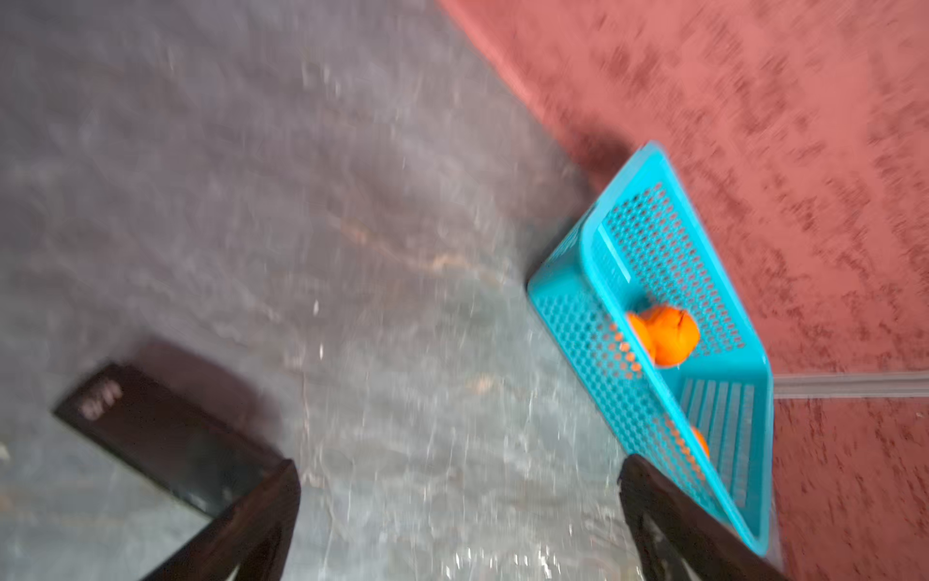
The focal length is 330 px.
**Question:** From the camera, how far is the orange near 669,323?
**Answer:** 0.413 meters

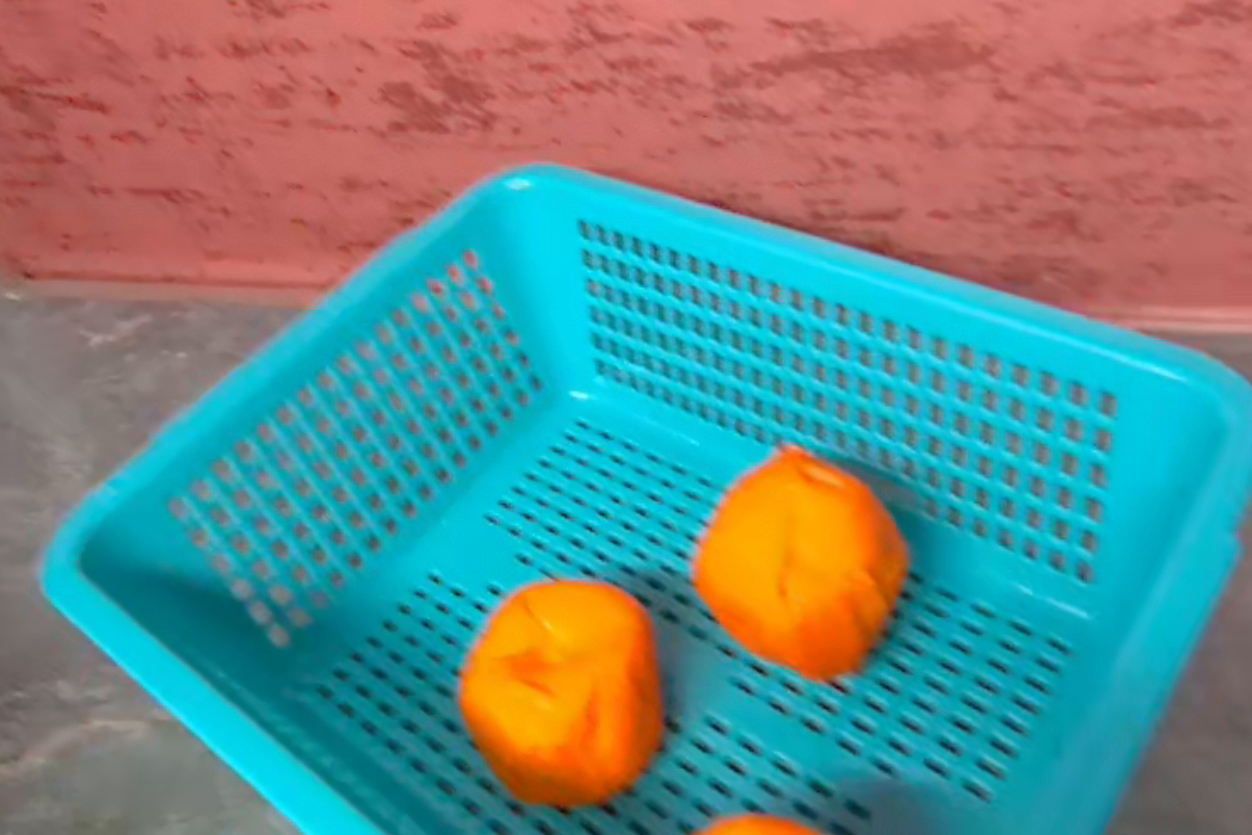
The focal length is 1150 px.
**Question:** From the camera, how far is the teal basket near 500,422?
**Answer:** 0.548 meters

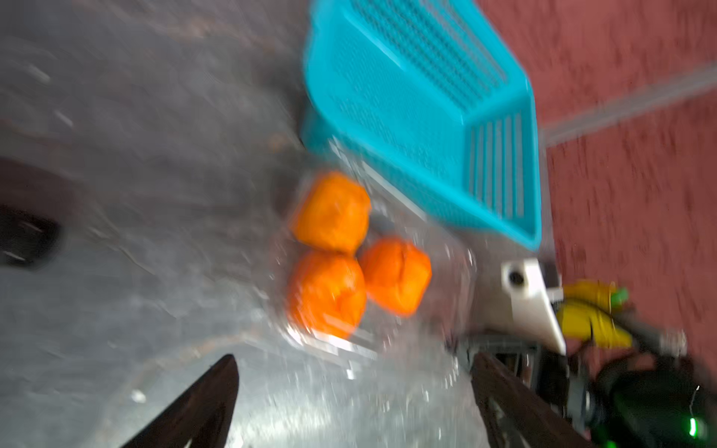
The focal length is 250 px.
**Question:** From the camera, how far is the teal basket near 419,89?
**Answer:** 0.395 meters

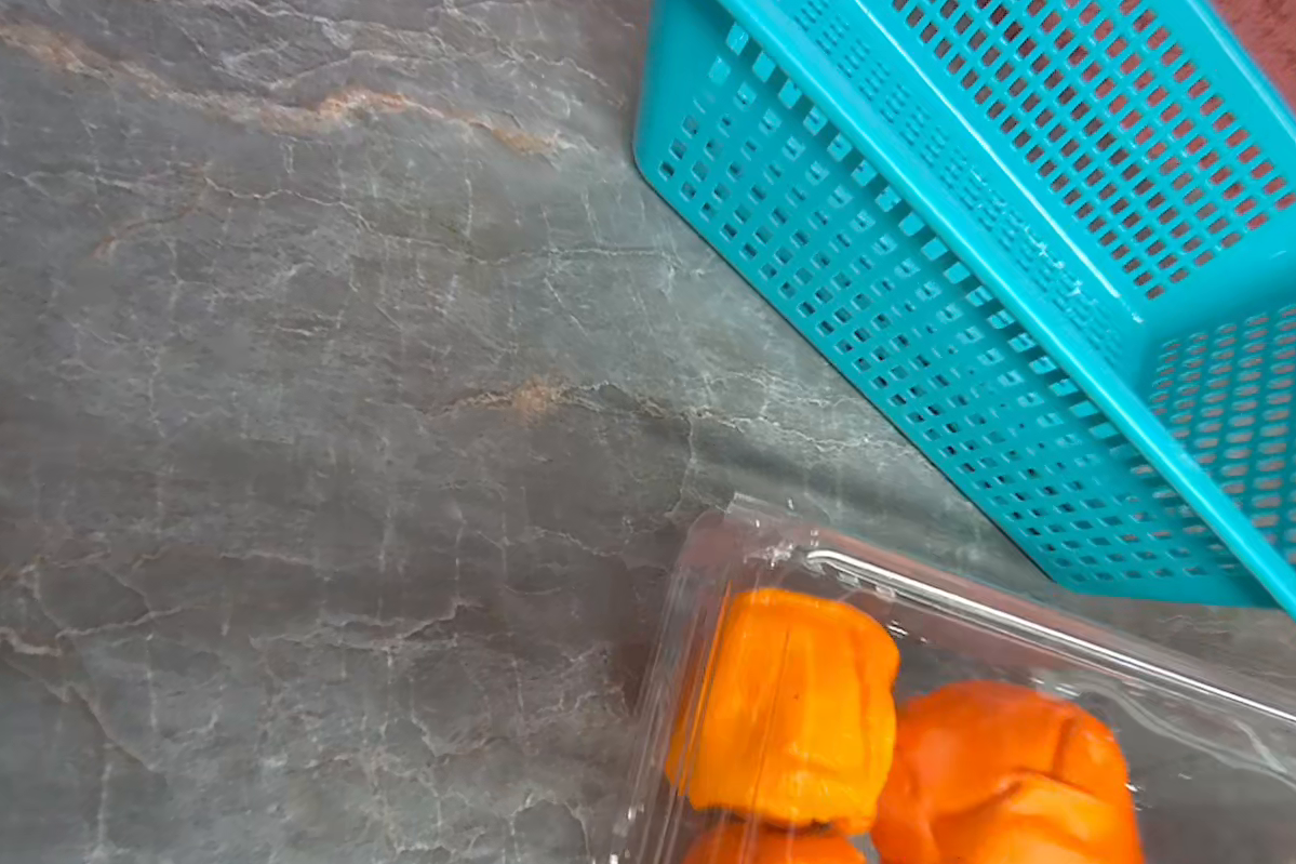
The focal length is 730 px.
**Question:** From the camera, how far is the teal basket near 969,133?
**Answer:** 0.410 meters

